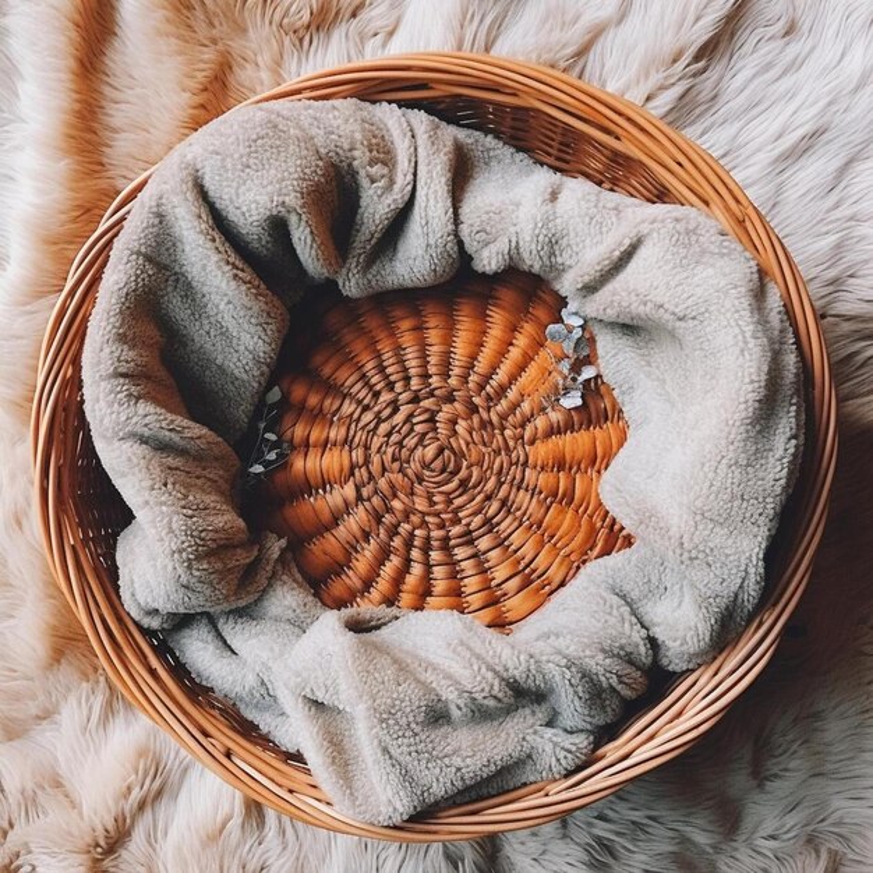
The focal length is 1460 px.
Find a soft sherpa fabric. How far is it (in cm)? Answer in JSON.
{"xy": [419, 236], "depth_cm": 97.6}
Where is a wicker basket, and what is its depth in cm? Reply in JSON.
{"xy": [568, 149], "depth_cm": 98.9}
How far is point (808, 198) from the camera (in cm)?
106.4
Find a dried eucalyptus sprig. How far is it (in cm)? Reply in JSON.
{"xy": [572, 357], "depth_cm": 100.9}
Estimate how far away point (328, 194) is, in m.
0.962
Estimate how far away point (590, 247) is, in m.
0.957
